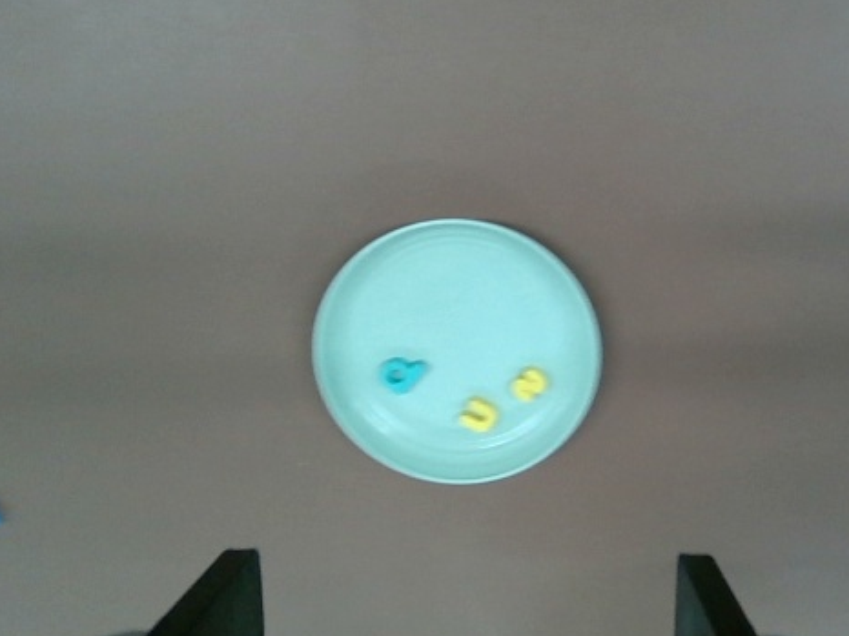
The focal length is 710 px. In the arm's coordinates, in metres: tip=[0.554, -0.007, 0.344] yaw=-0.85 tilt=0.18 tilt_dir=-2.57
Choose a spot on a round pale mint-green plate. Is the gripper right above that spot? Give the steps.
Round pale mint-green plate: at (458, 345)
Going straight down, the gripper lands at: (513, 259)
Gap right in the picture ≈ -0.041 m
Gap up in the picture ≈ -0.065 m
Picture right, in the arm's axes = (cos(yaw), sin(yaw)) = (cos(-0.85), sin(-0.85)) = (0.660, -0.751)
Picture up, in the arm's axes = (-sin(yaw), cos(yaw)) = (0.751, 0.660)
Move = gap right · picture right + gap up · picture up = -0.041 · (0.660, -0.751) + (-0.065) · (0.751, 0.660) = (-0.076, -0.012) m
Target = tip + move = (0.554, -0.007) + (-0.076, -0.012) = (0.478, -0.019) m
Distance to move = √((-0.076)² + (-0.012)²) = 0.077 m
Lined up (within 0.02 m)? 0.077 ≥ 0.02, so no
